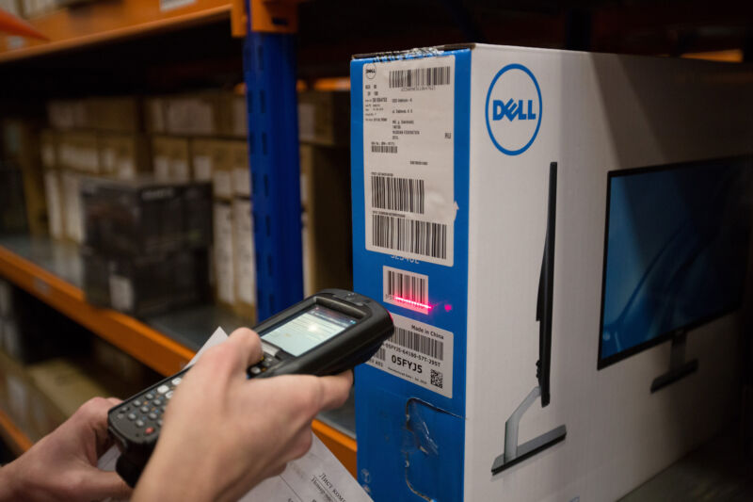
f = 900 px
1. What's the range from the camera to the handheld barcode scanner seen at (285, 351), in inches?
Around 24 inches.
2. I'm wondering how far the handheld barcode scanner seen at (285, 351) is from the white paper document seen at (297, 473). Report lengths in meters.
I get 0.09 meters.
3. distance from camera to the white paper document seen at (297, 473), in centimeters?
The white paper document seen at (297, 473) sits about 64 centimeters away.
